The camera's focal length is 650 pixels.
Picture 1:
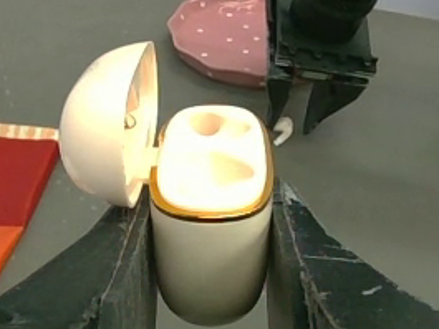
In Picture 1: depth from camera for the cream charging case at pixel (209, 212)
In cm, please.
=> 11.0 cm.
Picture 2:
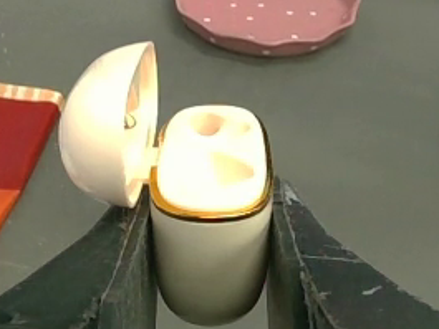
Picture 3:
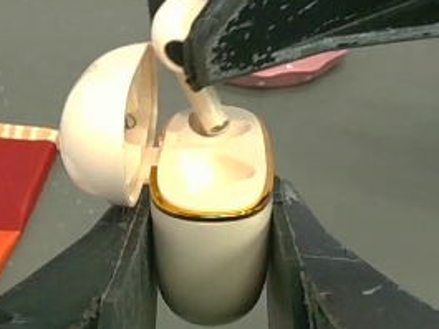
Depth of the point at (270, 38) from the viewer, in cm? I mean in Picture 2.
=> 63.1 cm.
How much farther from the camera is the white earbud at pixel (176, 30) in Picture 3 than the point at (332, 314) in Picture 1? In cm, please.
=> 4.8 cm.
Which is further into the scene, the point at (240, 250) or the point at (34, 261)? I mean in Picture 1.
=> The point at (34, 261).
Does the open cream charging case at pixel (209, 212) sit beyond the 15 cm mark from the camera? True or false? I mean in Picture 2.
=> False.
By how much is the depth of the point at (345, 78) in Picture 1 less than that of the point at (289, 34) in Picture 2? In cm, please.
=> 13.7 cm.
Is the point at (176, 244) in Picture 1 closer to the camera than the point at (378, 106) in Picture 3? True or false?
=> True.
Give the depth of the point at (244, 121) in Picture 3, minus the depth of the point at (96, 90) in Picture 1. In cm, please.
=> 2.8 cm.
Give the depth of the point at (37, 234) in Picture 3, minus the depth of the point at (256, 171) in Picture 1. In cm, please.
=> 35.5 cm.
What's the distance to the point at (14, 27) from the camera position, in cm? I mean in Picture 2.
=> 63.6 cm.
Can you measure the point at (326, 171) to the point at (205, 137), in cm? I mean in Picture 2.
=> 38.8 cm.
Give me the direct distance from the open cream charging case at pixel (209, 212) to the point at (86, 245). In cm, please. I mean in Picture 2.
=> 2.1 cm.
